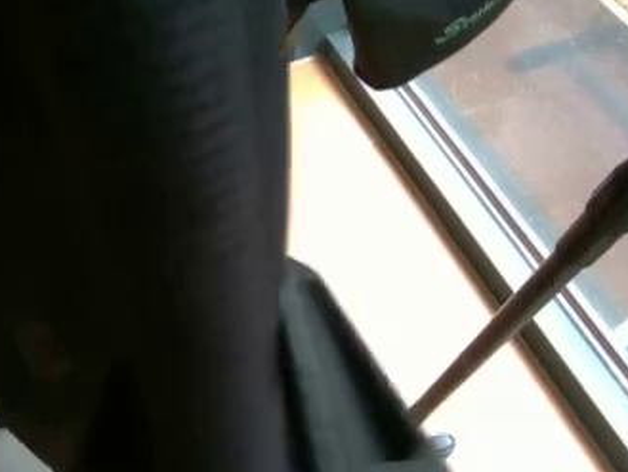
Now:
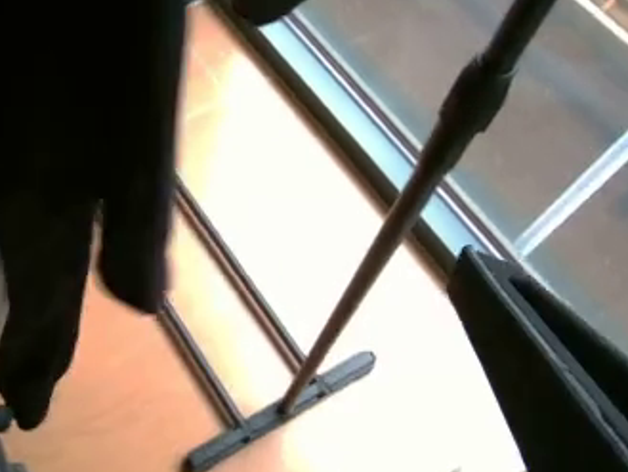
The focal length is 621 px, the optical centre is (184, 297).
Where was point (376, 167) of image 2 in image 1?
[478, 246]
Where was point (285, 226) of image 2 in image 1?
[372, 291]
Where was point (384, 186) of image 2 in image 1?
[481, 262]
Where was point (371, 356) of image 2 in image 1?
[451, 441]
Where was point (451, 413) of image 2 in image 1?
out of view
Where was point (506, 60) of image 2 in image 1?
out of view
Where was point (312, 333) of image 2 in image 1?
hidden
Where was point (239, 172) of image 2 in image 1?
[330, 231]
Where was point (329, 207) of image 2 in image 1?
[420, 277]
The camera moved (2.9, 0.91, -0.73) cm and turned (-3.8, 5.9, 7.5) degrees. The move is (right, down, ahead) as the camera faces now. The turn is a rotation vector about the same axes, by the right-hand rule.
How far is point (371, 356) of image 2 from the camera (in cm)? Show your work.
In image 1: (451, 441)
Lens distortion: small
With the camera's turn undone = (451, 441) rotated by (3.8, -5.9, -7.5) degrees = (389, 364)
Parallax in x = 389 - 371 = 18 px
Pixels from centre = 389 - 184 = 205 px
Depth = (focal length * move right - pixels from centre * move ahead) / parallax = (621 * 2.9 - 205 * (-0.73)) / 18 = (1800.9 - (-149.65)) / 18 = 1950.55 / 18 = 108.4 cm
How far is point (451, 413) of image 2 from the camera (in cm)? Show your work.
In image 1: out of view, so can't triangulate
Depth ≈ 106.6 cm
